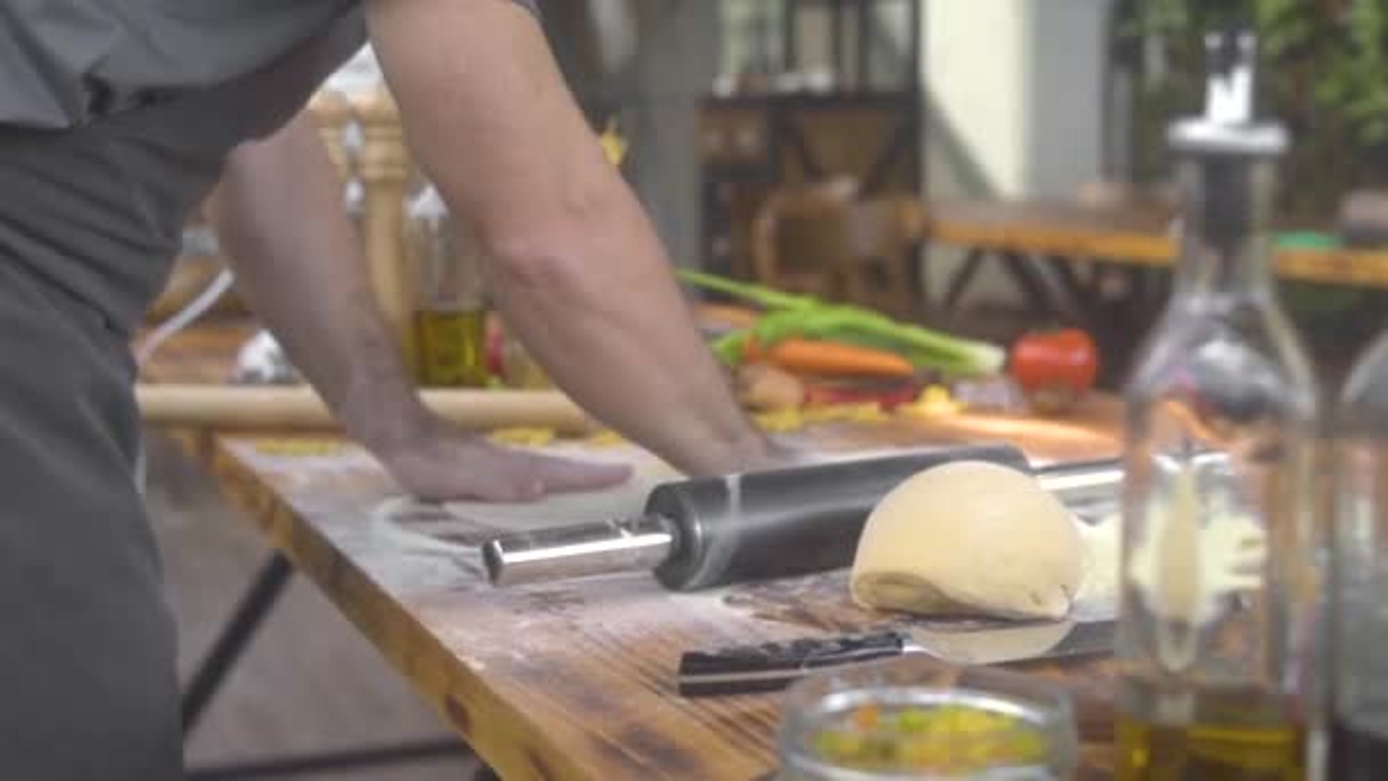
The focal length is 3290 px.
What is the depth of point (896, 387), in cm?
283.7
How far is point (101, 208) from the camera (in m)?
2.057
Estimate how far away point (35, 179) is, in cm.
202.8
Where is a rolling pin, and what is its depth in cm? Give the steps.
Position in the image: (756, 519)
Endpoints: (487, 569), (1117, 464)
Size in pixels = sqrt((1117 - 487)^2 + (569 - 464)^2) = 639 px
Physical size ≈ 39.5 cm
Distance = focal length * physical size / size in pixels = 3290 * 39.5 / 639 = 203.4 cm
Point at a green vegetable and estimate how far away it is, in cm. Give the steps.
Position in the image: (845, 329)
Endpoints: (679, 275), (1005, 359)
Size in pixels = sqrt((1005 - 679)^2 + (359 - 275)^2) = 337 px
Physical size ≈ 29.9 cm
Distance = focal length * physical size / size in pixels = 3290 * 29.9 / 337 = 291.9 cm
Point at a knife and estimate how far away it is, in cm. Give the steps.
Position in the image: (884, 645)
Endpoints: (679, 672), (1112, 631)
Size in pixels = sqrt((1112 - 679)^2 + (672 - 631)^2) = 435 px
Physical size ≈ 24.5 cm
Distance = focal length * physical size / size in pixels = 3290 * 24.5 / 435 = 185.3 cm
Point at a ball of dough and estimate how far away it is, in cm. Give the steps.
Position in the image: (969, 546)
Endpoints: (859, 546), (1083, 546)
Size in pixels = 1083 - 859 = 224 px
Physical size ≈ 13.1 cm
Distance = focal length * physical size / size in pixels = 3290 * 13.1 / 224 = 192.4 cm
